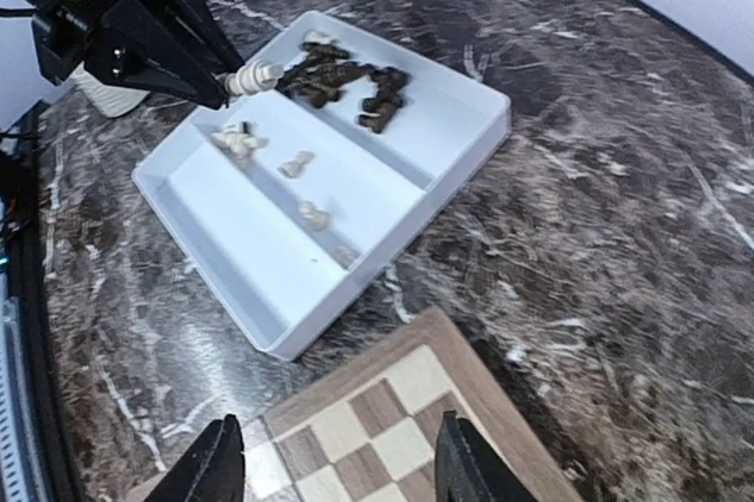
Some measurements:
Question: Does the end effector need a leftward or rightward shift to align with the white divided tray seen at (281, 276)?
Answer: left

